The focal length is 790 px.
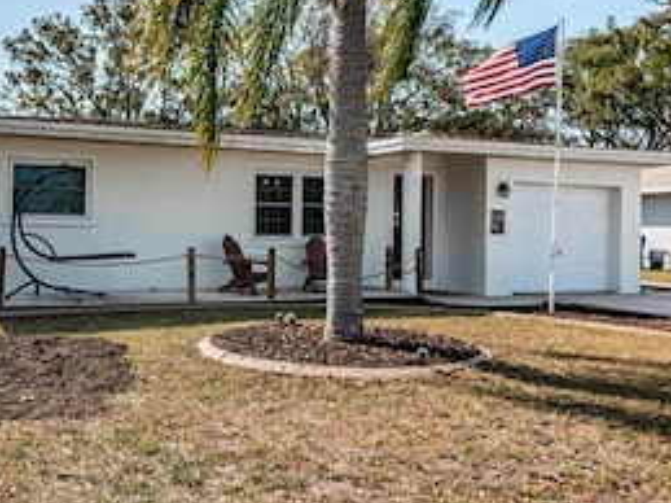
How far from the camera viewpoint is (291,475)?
446 centimetres

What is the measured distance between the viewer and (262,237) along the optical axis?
14636 millimetres

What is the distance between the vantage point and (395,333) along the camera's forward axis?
29.1ft

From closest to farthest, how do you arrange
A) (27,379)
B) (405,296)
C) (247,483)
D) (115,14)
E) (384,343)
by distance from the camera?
(247,483), (27,379), (384,343), (405,296), (115,14)

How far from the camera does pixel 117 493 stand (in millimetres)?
4031

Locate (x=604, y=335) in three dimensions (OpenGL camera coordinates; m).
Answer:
(3.29, -1.06, -10.46)

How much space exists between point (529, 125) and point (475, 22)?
2832 centimetres

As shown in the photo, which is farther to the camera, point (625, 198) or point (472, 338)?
point (625, 198)

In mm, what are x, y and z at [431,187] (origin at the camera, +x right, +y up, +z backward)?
(1798, 1241, -16007)

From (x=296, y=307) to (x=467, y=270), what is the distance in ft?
14.3

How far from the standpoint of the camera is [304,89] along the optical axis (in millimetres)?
27569

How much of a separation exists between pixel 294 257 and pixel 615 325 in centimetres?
579

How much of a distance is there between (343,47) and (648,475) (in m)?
4.81

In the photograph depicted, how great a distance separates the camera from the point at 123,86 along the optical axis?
28755 millimetres

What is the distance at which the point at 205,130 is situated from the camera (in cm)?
840

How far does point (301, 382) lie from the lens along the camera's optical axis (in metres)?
6.79

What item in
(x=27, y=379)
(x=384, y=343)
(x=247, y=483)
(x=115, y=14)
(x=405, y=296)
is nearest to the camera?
(x=247, y=483)

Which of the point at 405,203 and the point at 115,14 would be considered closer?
the point at 405,203

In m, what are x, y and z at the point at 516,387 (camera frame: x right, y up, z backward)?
(1.52, -1.18, -7.10)

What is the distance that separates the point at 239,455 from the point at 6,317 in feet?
22.4

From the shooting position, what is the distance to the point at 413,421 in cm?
577

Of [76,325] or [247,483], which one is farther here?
[76,325]

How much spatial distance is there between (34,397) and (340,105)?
4.04m
